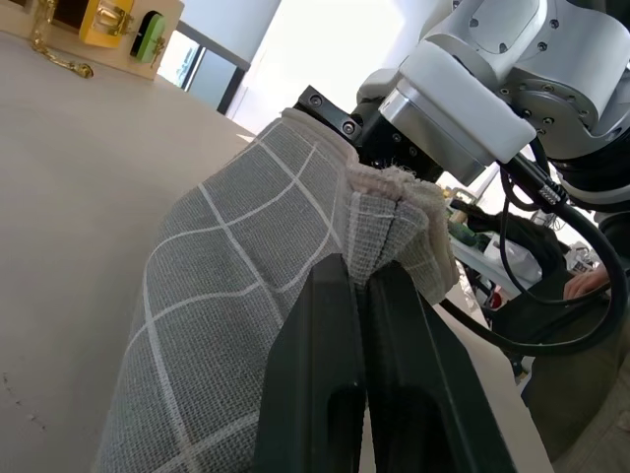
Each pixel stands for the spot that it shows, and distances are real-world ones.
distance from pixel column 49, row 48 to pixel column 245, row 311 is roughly 50.0 cm
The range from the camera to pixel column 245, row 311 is 10.7 cm.
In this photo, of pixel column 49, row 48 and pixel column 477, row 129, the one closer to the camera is pixel column 477, row 129.
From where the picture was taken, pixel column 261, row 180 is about 15.6 cm away.
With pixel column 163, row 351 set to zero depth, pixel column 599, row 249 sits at 5.7 cm.
